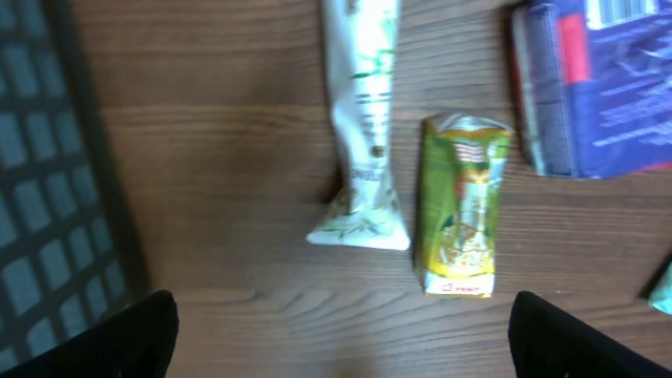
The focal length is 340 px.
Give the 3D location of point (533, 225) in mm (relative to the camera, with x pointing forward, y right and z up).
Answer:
(280, 162, -29)

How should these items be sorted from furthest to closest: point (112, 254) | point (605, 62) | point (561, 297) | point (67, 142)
1. point (561, 297)
2. point (112, 254)
3. point (67, 142)
4. point (605, 62)

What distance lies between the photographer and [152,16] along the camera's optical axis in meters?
0.25

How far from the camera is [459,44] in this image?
0.24 metres

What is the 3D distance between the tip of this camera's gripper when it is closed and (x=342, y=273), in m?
0.21

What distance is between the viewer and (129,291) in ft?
0.86

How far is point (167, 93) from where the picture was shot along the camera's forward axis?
0.863 feet

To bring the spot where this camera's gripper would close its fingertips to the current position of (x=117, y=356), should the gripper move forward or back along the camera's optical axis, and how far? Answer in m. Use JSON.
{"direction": "back", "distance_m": 0.025}

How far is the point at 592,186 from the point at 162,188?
0.35m

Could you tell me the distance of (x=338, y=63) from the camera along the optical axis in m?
0.21

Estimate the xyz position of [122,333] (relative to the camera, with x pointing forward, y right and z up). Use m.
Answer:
(0.072, -0.046, -0.030)

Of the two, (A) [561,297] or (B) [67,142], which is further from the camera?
(A) [561,297]

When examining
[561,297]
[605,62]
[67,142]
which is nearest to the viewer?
[605,62]

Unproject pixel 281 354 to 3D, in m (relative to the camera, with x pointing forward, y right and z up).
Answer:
(0.325, -0.053, -0.157)

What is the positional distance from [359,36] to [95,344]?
190 mm

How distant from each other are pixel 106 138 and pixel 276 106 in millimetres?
143

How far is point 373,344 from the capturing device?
31.8 centimetres

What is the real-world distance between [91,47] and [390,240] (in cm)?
26.8

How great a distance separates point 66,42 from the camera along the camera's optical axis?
0.25 metres

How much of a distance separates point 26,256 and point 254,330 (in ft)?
0.63

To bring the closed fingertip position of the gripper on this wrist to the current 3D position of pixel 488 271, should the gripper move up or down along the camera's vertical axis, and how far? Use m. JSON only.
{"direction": "down", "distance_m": 0.026}

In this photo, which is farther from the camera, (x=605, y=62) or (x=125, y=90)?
(x=125, y=90)

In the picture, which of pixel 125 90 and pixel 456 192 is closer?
pixel 456 192

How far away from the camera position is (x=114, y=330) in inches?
2.78

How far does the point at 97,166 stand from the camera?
0.25 metres

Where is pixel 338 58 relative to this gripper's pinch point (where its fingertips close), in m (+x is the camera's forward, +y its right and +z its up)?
(0.118, 0.002, 0.117)

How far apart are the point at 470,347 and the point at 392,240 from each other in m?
0.15
